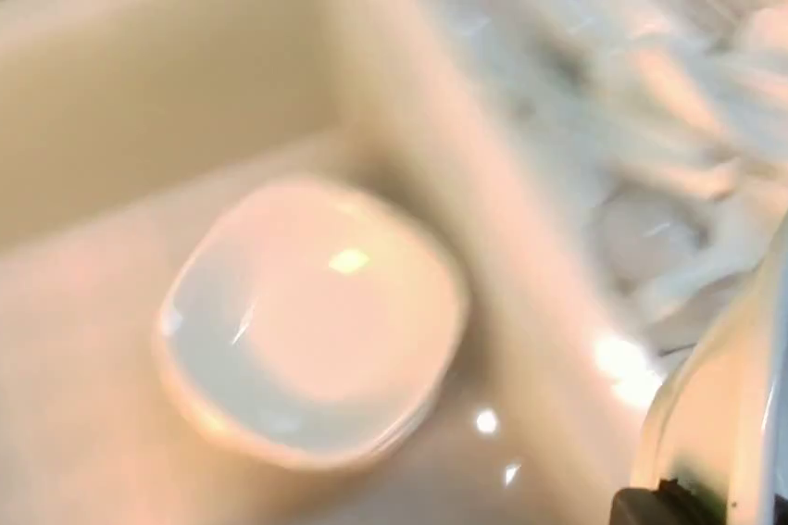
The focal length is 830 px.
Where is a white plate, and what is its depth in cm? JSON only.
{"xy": [313, 313], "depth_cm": 38.5}
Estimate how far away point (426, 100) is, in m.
0.386
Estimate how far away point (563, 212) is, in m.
0.326
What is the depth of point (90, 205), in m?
0.477
